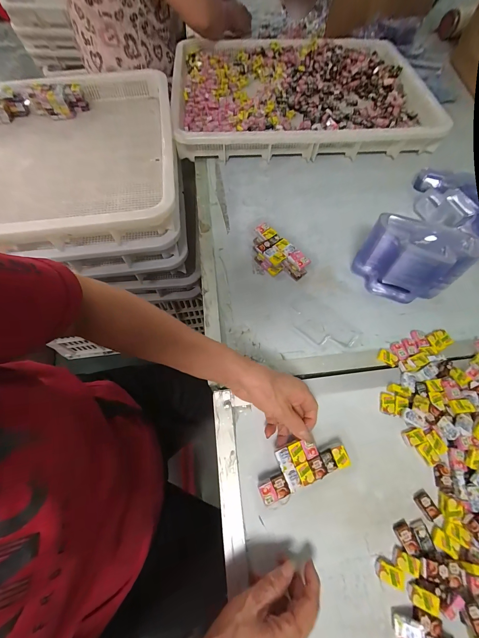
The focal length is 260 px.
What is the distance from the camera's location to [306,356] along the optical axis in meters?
0.396

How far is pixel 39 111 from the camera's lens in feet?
2.009

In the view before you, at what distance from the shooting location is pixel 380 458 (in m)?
0.334

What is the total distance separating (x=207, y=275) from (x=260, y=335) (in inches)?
5.73

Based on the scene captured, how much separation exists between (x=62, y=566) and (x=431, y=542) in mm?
371

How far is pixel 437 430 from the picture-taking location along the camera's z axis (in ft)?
1.127

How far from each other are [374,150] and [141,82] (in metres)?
0.588

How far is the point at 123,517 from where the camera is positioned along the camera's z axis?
0.933 ft

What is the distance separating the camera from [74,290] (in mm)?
252

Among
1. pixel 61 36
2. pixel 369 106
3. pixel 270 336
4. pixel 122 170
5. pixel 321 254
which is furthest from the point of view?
pixel 61 36

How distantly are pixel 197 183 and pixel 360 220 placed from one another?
36.4cm

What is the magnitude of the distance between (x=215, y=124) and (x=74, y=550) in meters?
0.764

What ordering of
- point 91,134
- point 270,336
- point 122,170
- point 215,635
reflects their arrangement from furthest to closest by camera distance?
point 91,134
point 122,170
point 270,336
point 215,635

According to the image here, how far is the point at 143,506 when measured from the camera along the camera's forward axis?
0.330 meters

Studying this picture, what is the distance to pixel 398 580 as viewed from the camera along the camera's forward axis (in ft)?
0.922

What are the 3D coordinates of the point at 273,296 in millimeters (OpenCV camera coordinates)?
(59, -38, 449)

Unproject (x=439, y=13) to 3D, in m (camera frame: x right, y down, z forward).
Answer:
(0.906, -1.389, 1.174)

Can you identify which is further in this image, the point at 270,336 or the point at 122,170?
the point at 122,170

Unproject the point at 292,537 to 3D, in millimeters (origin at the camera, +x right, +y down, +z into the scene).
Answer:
(62, 254, 301)

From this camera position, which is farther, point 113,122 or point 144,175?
point 113,122

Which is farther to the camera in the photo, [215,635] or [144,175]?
[144,175]

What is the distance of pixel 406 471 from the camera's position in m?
0.327

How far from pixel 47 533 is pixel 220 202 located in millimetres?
542
